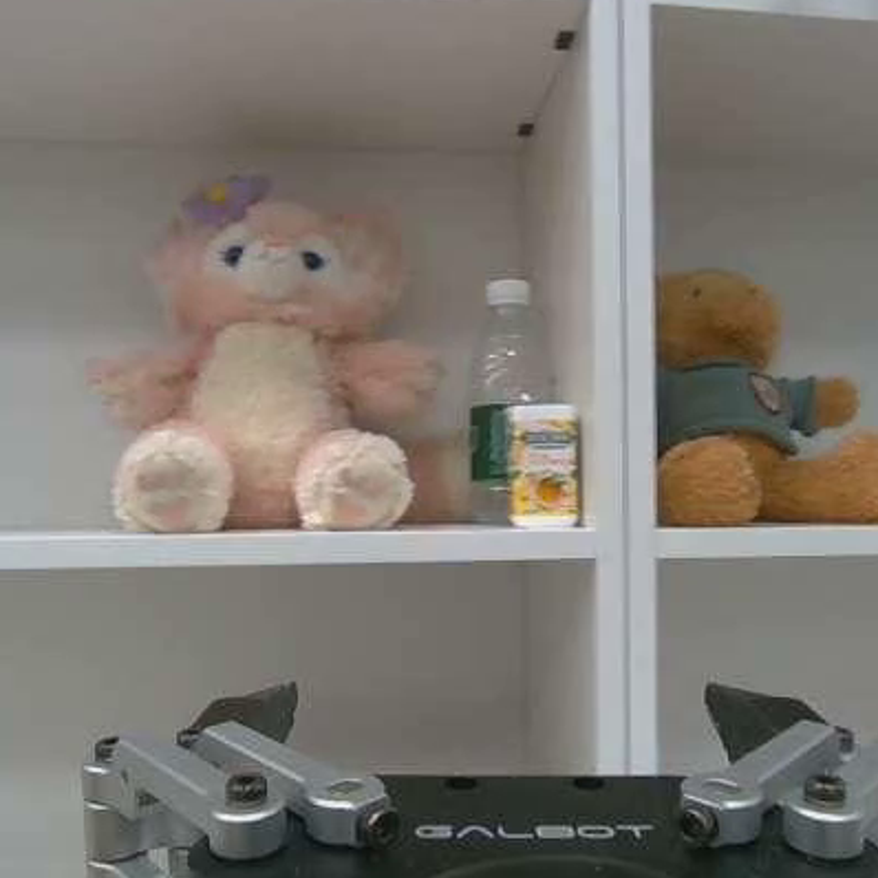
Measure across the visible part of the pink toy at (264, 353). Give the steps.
True span ≈ 20.8 cm
Opposite edges: (133, 355), (426, 351)
Apparent span = √((426 − 133)² + (355 − 351)²) = 293 px
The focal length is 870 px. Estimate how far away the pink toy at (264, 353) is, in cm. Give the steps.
Depth = focal length × true span / apparent span = 870 × 20.8 / 293 = 61.8 cm
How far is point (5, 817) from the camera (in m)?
0.72
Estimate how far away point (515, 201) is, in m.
0.76
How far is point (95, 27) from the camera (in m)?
0.55
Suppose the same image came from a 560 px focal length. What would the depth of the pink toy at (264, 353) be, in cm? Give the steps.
Depth = focal length × true span / apparent span = 560 × 20.8 / 293 = 39.8 cm
